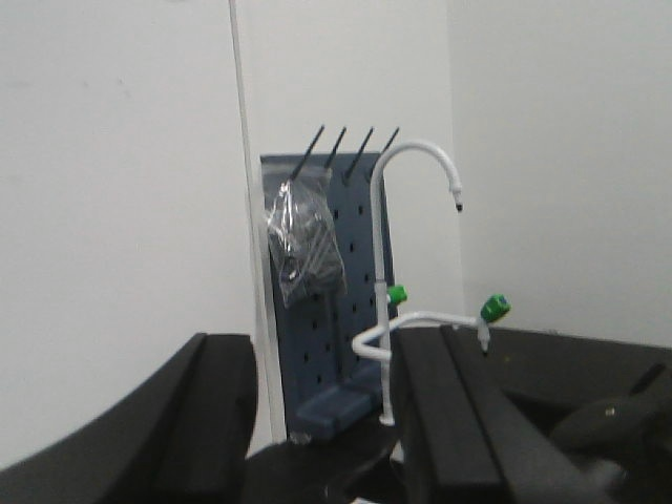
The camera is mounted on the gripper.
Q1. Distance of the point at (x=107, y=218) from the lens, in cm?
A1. 77.5 centimetres.

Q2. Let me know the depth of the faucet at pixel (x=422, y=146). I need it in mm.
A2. 915 millimetres.

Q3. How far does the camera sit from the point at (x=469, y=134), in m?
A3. 1.511 metres.

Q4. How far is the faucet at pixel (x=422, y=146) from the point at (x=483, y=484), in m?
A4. 0.878 metres.

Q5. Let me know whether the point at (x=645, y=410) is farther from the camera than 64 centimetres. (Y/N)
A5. N.

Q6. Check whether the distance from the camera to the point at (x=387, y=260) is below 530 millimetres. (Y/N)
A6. N.

